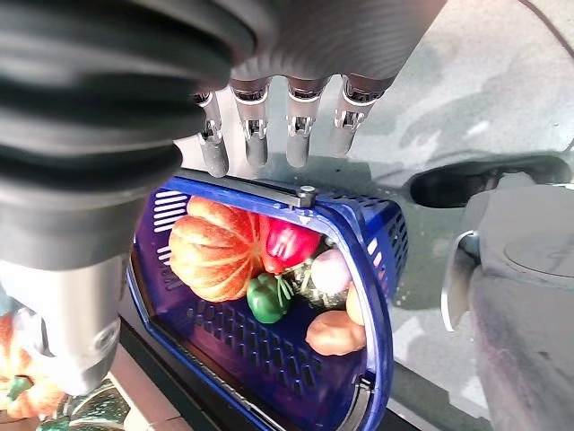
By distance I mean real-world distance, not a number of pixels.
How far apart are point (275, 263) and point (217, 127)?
14.33 inches

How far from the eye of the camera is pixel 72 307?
67 millimetres

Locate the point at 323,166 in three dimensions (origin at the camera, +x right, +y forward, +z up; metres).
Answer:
(0.119, 0.664, 0.148)

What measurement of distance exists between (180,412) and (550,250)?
0.477 metres

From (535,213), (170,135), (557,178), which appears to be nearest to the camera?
(170,135)

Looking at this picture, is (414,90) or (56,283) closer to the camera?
(56,283)

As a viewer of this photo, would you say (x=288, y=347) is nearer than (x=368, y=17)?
No

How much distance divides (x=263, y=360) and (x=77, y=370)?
1.438ft

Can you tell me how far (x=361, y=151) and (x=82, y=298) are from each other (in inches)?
24.17

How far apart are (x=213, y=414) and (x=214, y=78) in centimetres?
49.2

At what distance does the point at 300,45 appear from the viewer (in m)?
0.077

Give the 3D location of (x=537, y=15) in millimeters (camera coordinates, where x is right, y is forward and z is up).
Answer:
(408, 423, 329)

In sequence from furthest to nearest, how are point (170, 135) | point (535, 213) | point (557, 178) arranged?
point (557, 178)
point (535, 213)
point (170, 135)

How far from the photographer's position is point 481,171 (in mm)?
493

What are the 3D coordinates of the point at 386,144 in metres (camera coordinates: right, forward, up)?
(0.229, 0.574, 0.172)

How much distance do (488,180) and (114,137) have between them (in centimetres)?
57.8

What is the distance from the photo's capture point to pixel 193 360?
473mm

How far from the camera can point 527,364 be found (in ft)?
0.389

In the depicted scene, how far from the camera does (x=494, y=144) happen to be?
0.482 meters

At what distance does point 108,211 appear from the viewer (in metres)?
0.061

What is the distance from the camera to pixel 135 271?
0.529m

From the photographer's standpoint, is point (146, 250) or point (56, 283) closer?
point (56, 283)

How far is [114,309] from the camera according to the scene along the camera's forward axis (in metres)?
0.079
